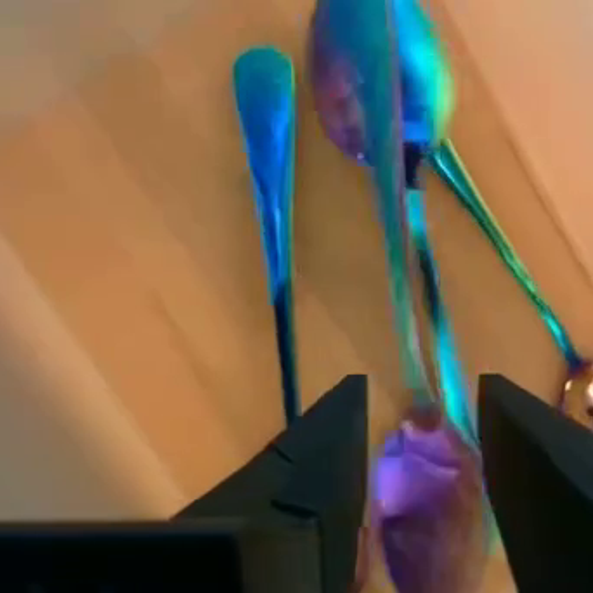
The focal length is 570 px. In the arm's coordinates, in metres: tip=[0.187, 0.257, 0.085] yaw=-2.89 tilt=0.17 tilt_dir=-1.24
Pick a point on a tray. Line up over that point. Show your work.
Tray: at (73, 276)
Where the gripper would land: (417, 320)
Offset right in the picture ≈ -0.116 m
Offset up in the picture ≈ 0.015 m
Picture right, in the arm's axes = (cos(yaw), sin(yaw)) = (cos(-2.89), sin(-2.89)) = (-0.969, -0.249)
Picture up, in the arm's axes = (-sin(yaw), cos(yaw)) = (0.249, -0.969)
Move = offset right × picture right + offset up × picture up = -0.116 × (-0.969, -0.249) + 0.015 × (0.249, -0.969) = (0.116, 0.014) m
Goal = tip + move = (0.187, 0.257) + (0.116, 0.014) = (0.303, 0.271) m
Length of the move = √(0.116² + 0.014²) = 0.117 m
Lined up already (within 0.02 m)? 0.117 ≥ 0.02, so no
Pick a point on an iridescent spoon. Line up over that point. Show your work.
Iridescent spoon: at (413, 375)
Where the gripper would land: (417, 320)
Offset right in the picture ≈ -0.001 m
Offset up in the picture ≈ -0.019 m
Picture right, in the arm's axes = (cos(yaw), sin(yaw)) = (cos(-2.89), sin(-2.89)) = (-0.969, -0.249)
Picture up, in the arm's axes = (-sin(yaw), cos(yaw)) = (0.249, -0.969)
Move = offset right × picture right + offset up × picture up = -0.001 × (-0.969, -0.249) + (-0.019) × (0.249, -0.969) = (-0.004, 0.019) m
Goal = tip + move = (0.187, 0.257) + (-0.004, 0.019) = (0.183, 0.276) m
Length of the move = √((-0.004)² + 0.019²) = 0.019 m
Lined up already (within 0.02 m)? 0.019 < 0.02, so yes
